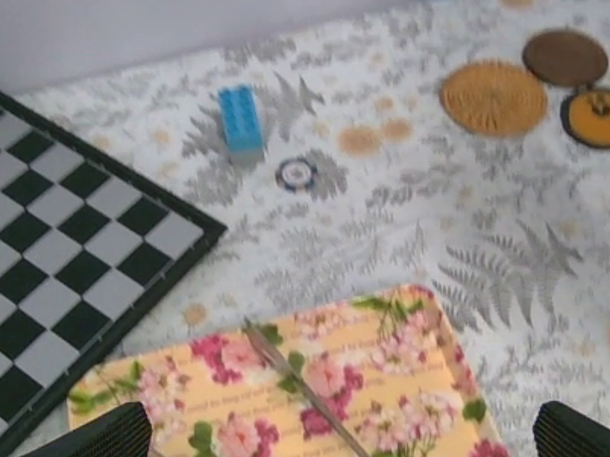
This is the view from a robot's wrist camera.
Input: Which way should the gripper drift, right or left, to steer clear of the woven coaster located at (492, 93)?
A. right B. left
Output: B
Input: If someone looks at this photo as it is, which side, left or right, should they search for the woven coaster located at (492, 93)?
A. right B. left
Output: A
